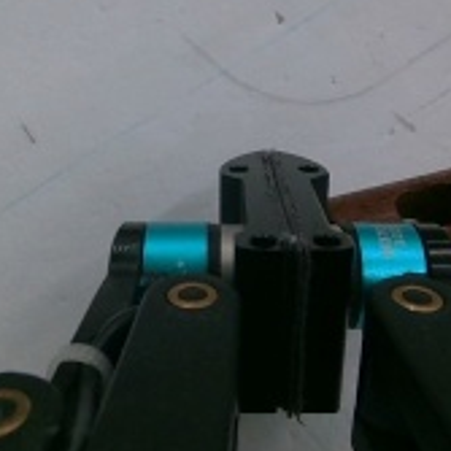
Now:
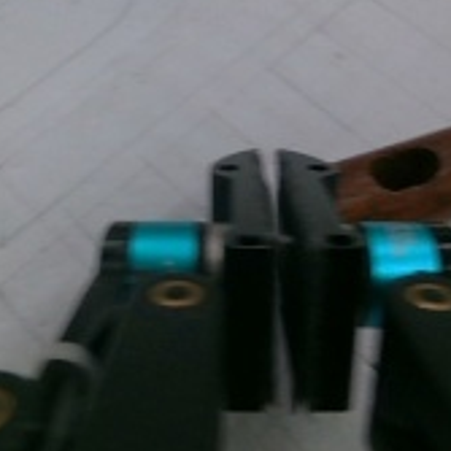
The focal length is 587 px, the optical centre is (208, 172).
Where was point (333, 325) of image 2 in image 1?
on the gripper
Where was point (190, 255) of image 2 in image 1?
on the gripper
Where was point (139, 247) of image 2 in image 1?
on the gripper
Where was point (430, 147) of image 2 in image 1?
moved
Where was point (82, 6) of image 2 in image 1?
out of view
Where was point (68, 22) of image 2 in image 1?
out of view
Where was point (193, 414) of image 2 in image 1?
on the gripper
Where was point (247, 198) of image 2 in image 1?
on the gripper
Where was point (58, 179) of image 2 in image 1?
out of view
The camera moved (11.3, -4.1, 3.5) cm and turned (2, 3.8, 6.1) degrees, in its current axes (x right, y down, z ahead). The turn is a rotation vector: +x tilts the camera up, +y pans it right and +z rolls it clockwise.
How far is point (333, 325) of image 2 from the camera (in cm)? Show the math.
In image 1: it moves with the camera, so can't triangulate
Depth ≈ 7.2 cm
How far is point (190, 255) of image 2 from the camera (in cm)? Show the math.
In image 1: it moves with the camera, so can't triangulate
Depth ≈ 7.5 cm
